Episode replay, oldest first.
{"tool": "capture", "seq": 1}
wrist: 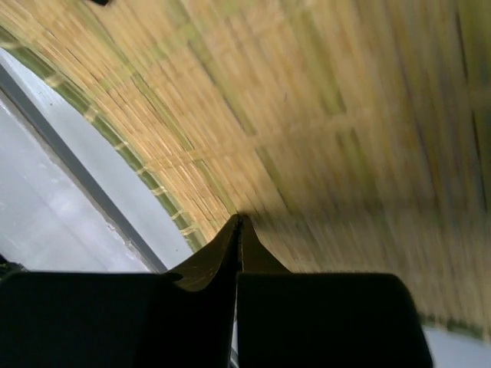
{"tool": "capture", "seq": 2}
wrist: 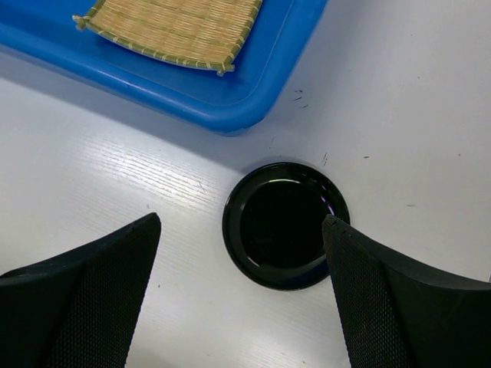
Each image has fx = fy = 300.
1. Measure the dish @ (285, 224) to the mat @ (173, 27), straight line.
29.8 centimeters or so.
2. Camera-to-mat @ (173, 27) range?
That's 39.8 centimeters.
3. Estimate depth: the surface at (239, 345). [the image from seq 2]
35.0 centimeters.
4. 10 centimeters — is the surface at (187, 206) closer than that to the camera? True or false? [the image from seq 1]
false
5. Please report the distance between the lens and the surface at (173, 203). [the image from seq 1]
Roughly 16.7 centimeters.
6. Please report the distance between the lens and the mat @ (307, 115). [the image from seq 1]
Maybe 9.8 centimeters.
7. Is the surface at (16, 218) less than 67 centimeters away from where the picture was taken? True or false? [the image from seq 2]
true
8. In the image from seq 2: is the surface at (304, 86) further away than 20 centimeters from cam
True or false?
true
